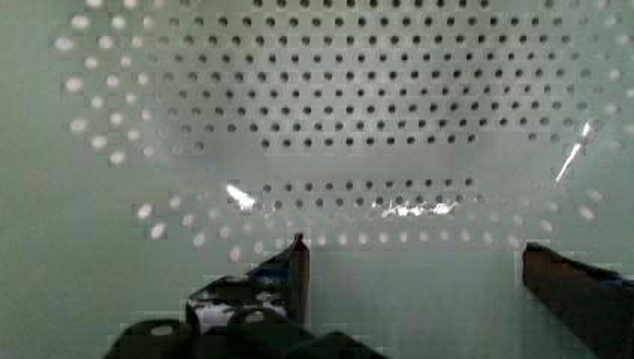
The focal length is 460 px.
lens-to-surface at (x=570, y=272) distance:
142 millimeters.
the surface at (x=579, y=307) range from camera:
137 millimeters.
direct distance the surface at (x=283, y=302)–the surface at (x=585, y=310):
88 millimeters.
